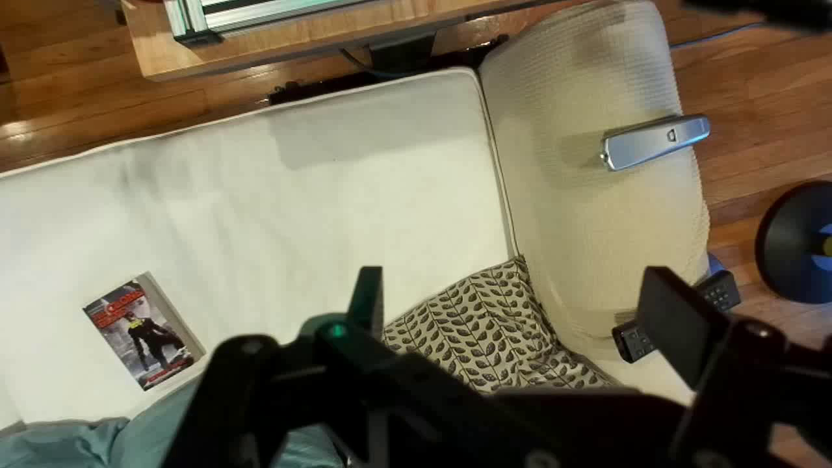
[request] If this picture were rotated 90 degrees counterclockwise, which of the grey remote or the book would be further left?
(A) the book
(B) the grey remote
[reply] (B) the grey remote
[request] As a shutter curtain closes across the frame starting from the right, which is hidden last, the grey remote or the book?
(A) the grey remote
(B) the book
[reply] (B) the book
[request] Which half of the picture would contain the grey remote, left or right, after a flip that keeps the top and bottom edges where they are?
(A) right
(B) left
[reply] (B) left
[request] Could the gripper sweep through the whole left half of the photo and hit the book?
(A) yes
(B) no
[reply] (A) yes
